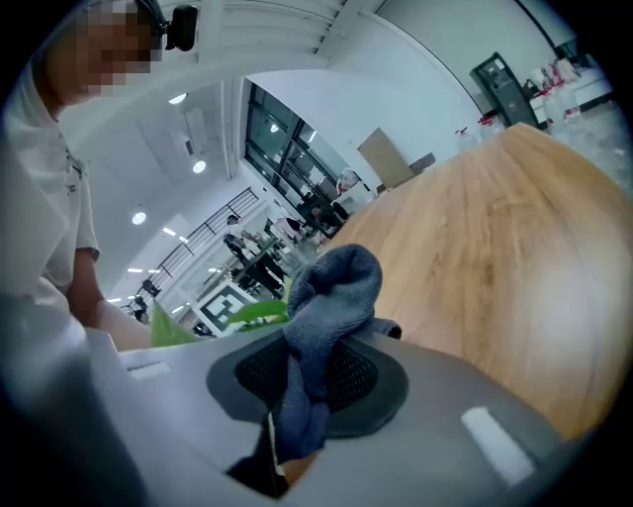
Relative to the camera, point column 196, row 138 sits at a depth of 367 centimeters.
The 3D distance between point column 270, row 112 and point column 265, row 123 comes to 48 centimeters.
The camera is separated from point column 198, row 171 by 473 centimeters.
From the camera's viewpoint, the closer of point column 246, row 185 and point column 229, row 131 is point column 229, row 131.
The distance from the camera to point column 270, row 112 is 346 centimeters.
